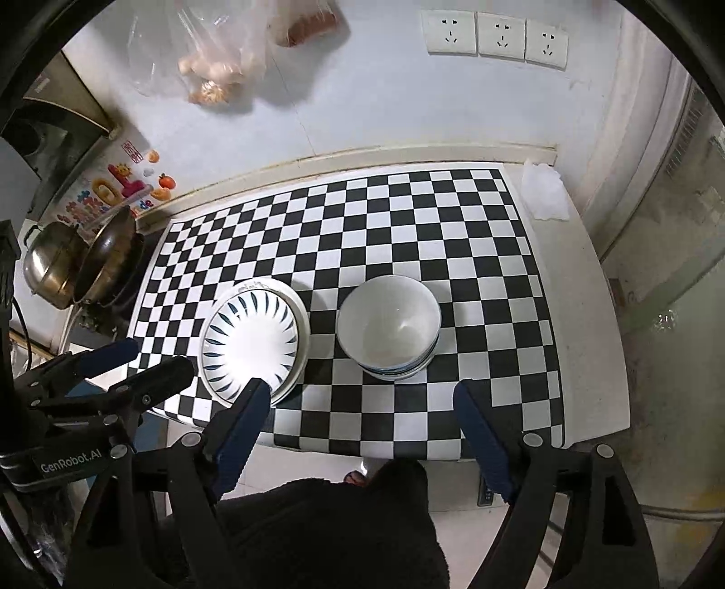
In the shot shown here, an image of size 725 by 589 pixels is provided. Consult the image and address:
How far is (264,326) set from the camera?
414 mm

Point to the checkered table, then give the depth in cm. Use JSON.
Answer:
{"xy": [407, 217], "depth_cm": 47.5}

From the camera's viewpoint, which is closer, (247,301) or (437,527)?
(247,301)

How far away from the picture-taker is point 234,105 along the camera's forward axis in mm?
411

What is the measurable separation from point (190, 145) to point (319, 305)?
20.19 inches

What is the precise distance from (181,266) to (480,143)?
73.3 cm

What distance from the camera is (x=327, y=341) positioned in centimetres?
40.9

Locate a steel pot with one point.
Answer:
(50, 267)

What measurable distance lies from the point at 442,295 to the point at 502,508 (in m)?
1.022

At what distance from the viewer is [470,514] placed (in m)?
0.828

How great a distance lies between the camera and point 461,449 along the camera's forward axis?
306 mm

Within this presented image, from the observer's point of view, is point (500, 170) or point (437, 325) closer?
point (437, 325)

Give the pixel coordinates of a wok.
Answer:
(106, 258)

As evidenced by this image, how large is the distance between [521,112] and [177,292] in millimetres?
822

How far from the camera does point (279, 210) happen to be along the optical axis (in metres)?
0.559

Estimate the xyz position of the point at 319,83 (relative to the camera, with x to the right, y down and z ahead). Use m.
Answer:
(-0.074, -0.409, 0.383)

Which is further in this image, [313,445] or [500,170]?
[500,170]

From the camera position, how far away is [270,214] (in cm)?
55.8

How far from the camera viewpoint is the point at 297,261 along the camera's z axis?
48.5 cm

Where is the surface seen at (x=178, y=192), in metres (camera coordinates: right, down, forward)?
(-0.524, -0.334, 0.629)
